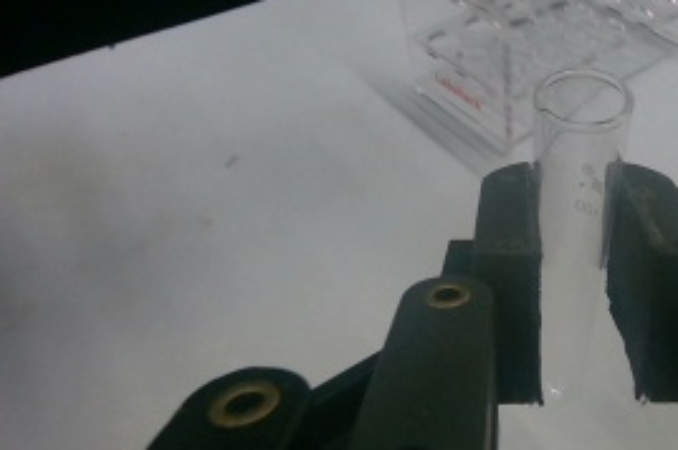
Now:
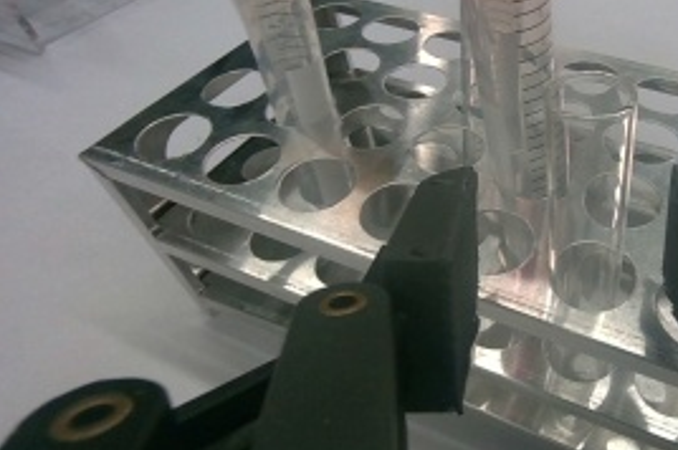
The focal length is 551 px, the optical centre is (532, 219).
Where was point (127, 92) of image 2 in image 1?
hidden
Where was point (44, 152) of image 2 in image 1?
hidden
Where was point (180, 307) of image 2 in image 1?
out of view
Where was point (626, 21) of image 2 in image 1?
out of view
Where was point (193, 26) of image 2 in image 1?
[659, 154]
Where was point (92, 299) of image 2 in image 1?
out of view
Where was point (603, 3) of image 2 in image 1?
out of view
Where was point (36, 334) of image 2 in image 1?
out of view
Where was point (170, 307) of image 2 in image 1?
out of view
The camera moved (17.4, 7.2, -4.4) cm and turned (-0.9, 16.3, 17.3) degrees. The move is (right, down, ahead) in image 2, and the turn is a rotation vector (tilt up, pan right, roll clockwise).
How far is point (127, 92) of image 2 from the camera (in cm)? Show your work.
In image 1: hidden, so can't triangulate
Depth ~ 28.0 cm
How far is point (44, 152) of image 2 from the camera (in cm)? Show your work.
In image 1: hidden, so can't triangulate
Depth ~ 24.7 cm
